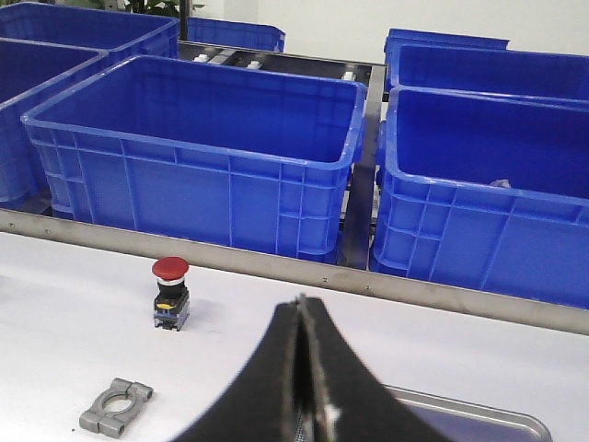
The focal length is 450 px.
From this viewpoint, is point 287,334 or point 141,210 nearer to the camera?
point 287,334

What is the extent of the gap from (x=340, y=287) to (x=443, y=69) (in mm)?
633

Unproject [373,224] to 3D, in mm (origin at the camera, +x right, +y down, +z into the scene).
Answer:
(119, 20, 664)

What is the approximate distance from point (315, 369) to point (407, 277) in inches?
20.71

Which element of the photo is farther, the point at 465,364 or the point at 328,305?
the point at 328,305

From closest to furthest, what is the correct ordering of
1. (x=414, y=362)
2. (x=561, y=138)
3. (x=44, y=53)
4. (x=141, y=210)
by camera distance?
(x=414, y=362) → (x=141, y=210) → (x=561, y=138) → (x=44, y=53)

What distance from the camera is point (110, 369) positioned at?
1.483 ft

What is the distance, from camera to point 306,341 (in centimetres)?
9.1

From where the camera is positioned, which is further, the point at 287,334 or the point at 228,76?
the point at 228,76

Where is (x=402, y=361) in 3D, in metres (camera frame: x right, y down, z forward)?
(0.120, 0.163, 0.493)

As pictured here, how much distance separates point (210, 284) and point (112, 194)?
182 mm

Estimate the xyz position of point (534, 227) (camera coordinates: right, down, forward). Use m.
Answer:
(0.269, 0.019, 0.507)

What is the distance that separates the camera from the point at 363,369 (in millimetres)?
81

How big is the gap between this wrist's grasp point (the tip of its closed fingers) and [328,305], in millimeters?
463

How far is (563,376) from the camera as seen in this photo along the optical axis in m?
0.49

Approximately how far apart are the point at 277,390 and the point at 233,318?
47.5 cm

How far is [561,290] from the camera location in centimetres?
54.7

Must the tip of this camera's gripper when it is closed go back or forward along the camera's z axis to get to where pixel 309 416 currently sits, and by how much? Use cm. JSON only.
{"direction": "back", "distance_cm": 2.5}

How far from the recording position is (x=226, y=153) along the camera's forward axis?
0.54 m

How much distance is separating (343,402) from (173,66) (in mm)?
829

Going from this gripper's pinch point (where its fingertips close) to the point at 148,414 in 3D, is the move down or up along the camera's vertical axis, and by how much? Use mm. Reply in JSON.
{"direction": "down", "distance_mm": 151}

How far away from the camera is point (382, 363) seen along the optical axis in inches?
19.21

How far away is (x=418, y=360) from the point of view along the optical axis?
496 millimetres

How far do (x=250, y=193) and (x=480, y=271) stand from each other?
0.977ft

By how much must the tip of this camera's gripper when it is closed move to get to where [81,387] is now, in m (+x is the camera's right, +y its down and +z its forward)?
(-0.201, 0.134, 0.314)

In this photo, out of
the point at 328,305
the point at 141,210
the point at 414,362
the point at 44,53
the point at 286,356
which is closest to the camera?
the point at 286,356

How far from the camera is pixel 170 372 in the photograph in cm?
45.4
